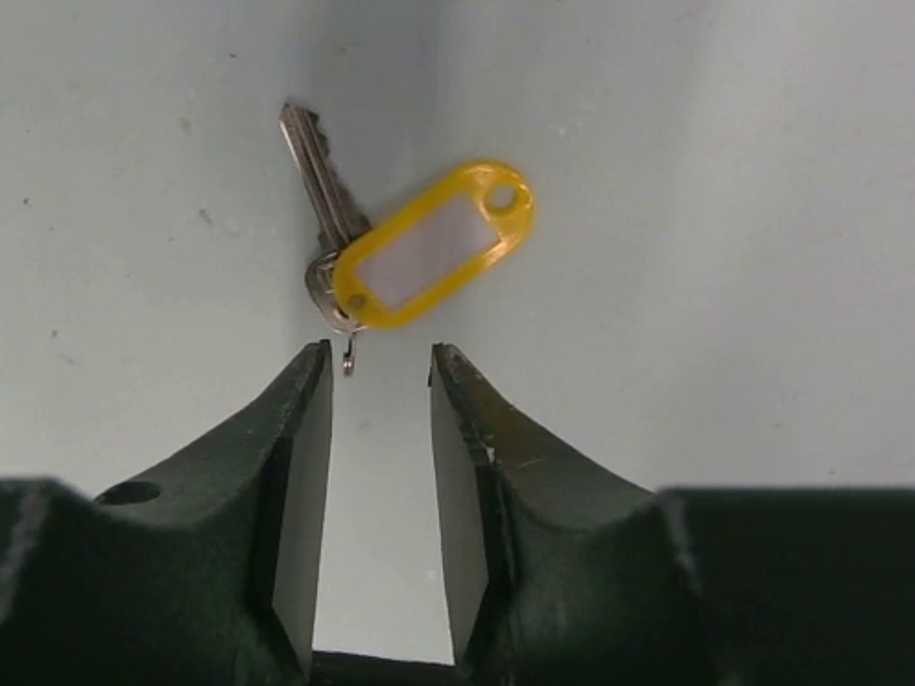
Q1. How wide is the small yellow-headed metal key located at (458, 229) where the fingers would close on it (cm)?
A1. 2.3 centimetres.

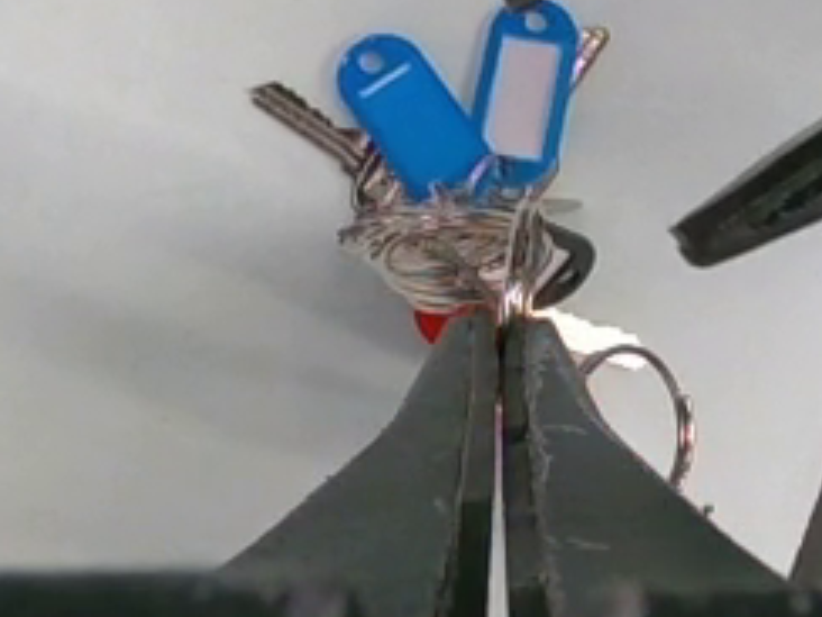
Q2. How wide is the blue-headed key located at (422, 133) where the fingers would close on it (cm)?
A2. 2.2 centimetres.

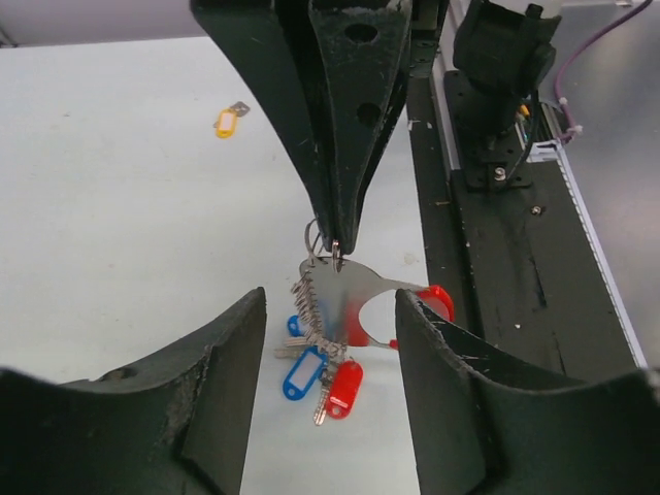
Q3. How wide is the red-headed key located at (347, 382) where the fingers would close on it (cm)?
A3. 2.0 centimetres.

